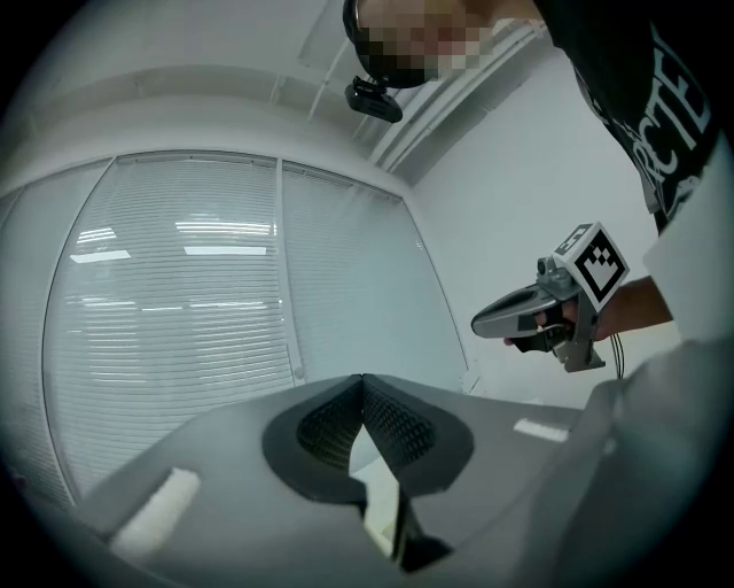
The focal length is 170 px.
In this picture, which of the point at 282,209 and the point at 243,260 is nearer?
the point at 243,260

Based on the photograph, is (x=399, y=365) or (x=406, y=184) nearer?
(x=399, y=365)

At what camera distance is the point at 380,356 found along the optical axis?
771 millimetres

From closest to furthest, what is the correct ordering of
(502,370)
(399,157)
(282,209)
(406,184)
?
(282,209) → (502,370) → (399,157) → (406,184)

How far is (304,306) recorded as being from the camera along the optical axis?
66.9 centimetres

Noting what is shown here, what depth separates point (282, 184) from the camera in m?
0.820

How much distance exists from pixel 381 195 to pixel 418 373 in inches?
52.60

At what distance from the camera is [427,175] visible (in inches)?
61.42

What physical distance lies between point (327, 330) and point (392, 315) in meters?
0.370

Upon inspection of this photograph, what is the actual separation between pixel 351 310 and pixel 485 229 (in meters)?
1.193

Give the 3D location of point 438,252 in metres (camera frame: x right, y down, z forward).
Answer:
(0.626, -0.374, 1.441)

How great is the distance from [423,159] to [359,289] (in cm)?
175.9

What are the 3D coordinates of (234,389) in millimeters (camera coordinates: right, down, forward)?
(-413, 296, 418)

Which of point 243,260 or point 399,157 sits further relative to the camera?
point 399,157

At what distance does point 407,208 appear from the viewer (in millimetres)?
1459

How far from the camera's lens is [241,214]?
2.044 feet

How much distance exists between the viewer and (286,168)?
0.869m

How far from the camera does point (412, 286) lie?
3.542 ft

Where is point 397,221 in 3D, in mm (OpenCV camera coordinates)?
(234, -578, 1291)

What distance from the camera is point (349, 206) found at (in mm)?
1047

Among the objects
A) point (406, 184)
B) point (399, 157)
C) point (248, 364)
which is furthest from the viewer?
point (406, 184)

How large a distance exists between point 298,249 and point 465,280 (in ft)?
3.921

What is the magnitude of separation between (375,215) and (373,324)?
0.785 metres
